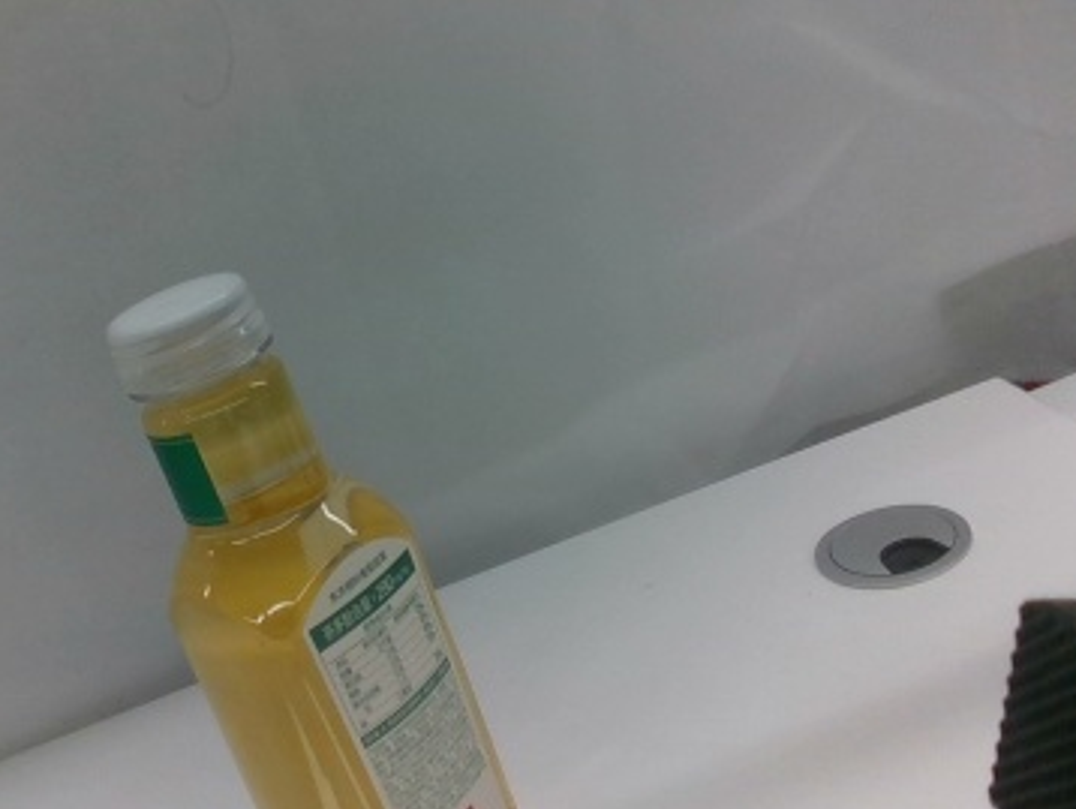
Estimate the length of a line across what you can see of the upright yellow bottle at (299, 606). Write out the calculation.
Real size ≈ 6.7 cm
Edge pixels: (187, 651), (421, 558)
Apparent size = √((421 − 187)² + (651 − 558)²) = 252 px
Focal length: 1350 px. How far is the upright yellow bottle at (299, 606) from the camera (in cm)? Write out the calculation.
Distance from the camera = focal length × real size ÷ apparent size = 1350 × 6.7 ÷ 252 = 35.9 cm
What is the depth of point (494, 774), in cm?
39.1
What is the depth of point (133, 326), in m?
0.34
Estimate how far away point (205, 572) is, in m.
0.36
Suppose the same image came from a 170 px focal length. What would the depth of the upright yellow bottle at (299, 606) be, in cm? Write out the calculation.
Distance from the camera = focal length × real size ÷ apparent size = 170 × 6.7 ÷ 252 = 4.5 cm
